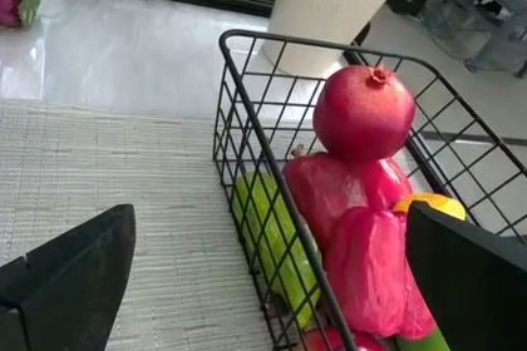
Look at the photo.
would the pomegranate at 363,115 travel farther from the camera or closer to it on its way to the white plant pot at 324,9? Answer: farther
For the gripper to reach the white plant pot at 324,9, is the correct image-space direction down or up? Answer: up
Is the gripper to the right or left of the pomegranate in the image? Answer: left
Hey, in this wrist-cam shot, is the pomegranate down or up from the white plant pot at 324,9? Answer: down
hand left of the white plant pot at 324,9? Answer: Yep
